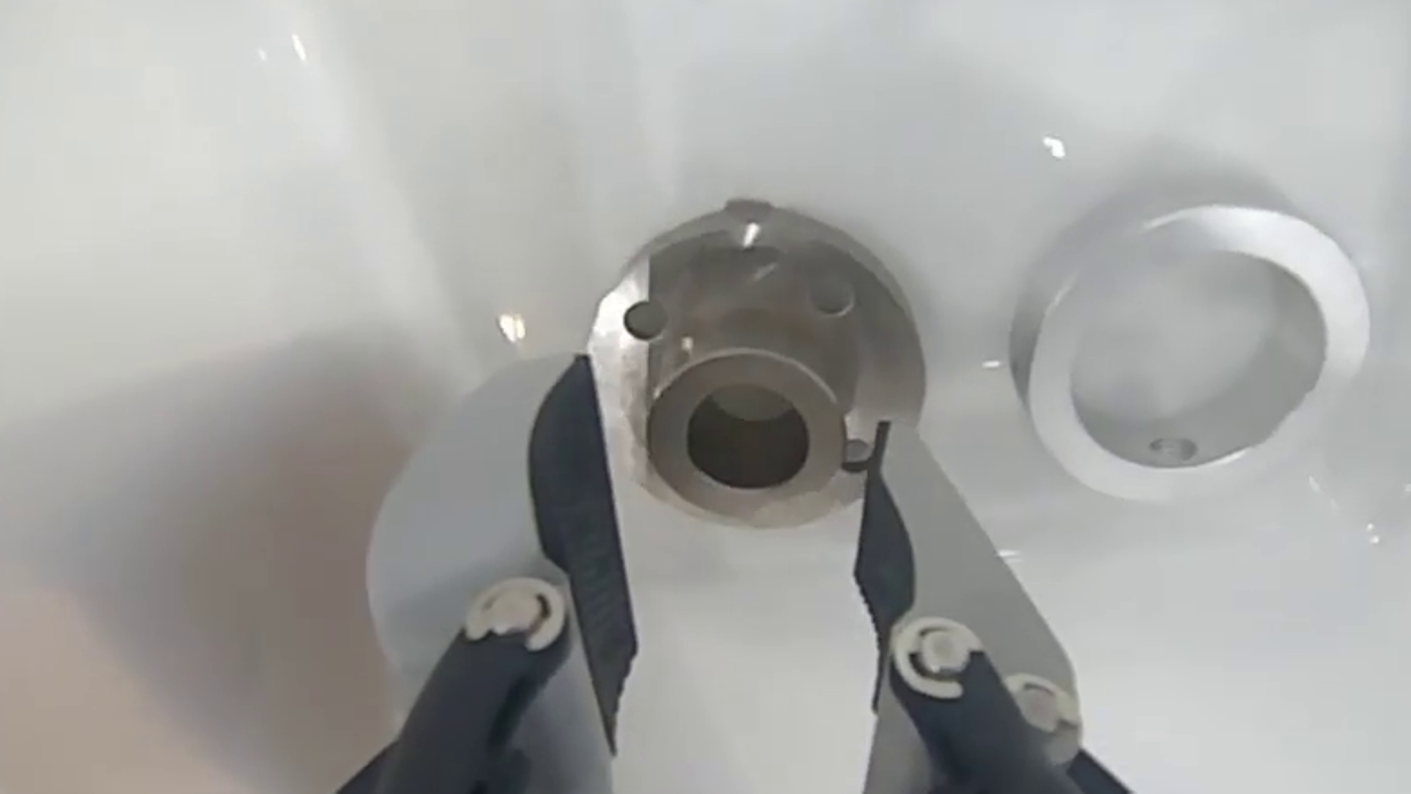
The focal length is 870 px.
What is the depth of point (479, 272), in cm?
14.5
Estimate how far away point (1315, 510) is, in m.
0.152
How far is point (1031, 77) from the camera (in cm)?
12.2
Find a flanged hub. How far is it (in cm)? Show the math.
Pixel: (752, 301)
Opposite edges: (658, 499), (846, 235)
Size in the image = √((846 - 658)² + (499 - 235)²) = 324 px
Real size ≈ 5.1 cm
Depth = focal length · real size / size in the image = 870 · 5.1 / 324 = 13.7 cm
